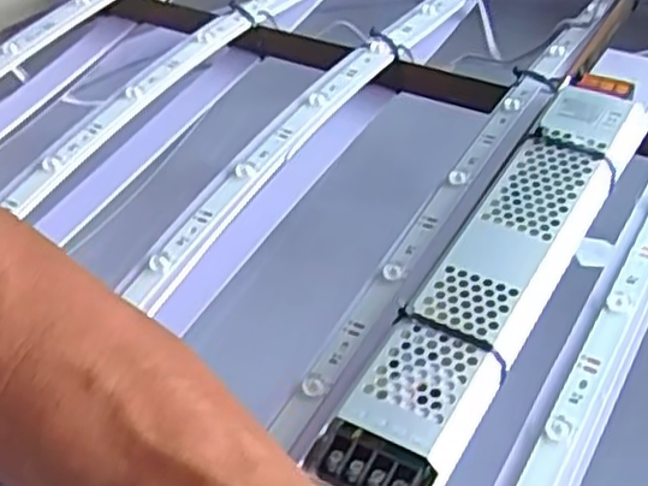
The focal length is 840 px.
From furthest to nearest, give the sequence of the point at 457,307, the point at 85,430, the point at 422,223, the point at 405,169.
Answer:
the point at 405,169 > the point at 422,223 > the point at 457,307 > the point at 85,430

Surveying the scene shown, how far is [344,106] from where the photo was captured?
0.543 metres

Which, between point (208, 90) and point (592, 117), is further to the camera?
point (208, 90)

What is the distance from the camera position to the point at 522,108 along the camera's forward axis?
508 mm

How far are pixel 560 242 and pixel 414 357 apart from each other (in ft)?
0.342

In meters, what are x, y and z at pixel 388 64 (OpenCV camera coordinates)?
(0.044, -0.119, 0.572)

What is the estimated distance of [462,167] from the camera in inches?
18.74

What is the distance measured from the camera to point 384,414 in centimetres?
34.2

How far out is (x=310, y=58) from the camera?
620 millimetres

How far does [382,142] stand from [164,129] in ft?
0.639

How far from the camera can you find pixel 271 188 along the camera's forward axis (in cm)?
48.8

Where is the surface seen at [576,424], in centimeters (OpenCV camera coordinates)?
(10.6, 7.6, 34.5)

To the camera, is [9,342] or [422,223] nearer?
[9,342]

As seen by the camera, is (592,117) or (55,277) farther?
(592,117)

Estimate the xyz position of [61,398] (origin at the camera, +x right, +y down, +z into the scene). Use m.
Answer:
(-0.078, 0.047, 0.252)

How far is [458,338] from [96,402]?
6.81 inches

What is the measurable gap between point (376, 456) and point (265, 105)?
393mm

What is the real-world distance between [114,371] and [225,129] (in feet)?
1.494

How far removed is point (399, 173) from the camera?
63.8cm

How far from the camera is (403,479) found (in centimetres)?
32.5

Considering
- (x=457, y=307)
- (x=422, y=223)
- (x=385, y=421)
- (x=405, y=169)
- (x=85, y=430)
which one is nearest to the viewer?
(x=85, y=430)

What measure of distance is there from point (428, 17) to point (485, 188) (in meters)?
0.228

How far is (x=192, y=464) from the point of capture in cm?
24.0
